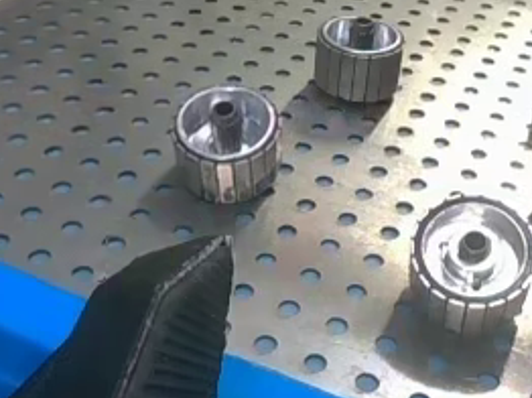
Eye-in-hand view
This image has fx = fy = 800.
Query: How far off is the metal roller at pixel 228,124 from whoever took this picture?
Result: Looks like 0.260 m.
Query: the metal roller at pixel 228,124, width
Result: About 0.033 m.
